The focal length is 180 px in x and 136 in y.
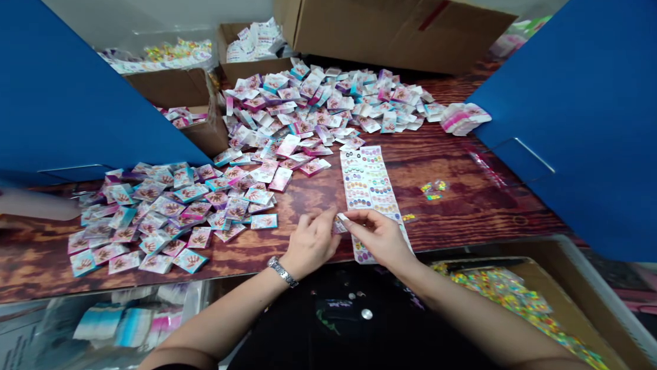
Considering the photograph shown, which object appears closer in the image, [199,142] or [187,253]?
[187,253]

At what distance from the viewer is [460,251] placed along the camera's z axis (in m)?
0.812

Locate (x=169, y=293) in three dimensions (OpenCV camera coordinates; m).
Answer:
(-0.540, 0.492, 0.556)

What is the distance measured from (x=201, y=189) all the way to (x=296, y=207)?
23.3 cm

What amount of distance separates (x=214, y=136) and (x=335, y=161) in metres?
0.330

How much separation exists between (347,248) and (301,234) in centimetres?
18.9

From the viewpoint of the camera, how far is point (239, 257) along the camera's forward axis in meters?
0.385

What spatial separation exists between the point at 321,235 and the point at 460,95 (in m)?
0.880

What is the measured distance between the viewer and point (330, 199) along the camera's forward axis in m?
0.476

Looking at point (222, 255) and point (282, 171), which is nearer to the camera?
point (222, 255)

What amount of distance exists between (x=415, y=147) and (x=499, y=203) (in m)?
0.290

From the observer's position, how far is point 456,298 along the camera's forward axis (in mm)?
260

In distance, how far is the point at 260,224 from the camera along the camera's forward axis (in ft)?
1.335

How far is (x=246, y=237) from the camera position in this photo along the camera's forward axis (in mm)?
409

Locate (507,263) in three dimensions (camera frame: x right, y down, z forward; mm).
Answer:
(480, 282, 558)

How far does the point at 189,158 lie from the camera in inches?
16.44

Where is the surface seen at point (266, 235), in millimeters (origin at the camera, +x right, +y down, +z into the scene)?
(-147, 158, 415)

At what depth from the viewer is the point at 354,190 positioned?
467 millimetres

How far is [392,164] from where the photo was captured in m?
0.563

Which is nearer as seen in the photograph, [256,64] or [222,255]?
[222,255]

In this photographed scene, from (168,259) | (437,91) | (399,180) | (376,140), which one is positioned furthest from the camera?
(437,91)

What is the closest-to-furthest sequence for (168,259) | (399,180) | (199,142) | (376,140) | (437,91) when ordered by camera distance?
1. (168,259)
2. (199,142)
3. (399,180)
4. (376,140)
5. (437,91)

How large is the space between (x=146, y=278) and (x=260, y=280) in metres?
0.315
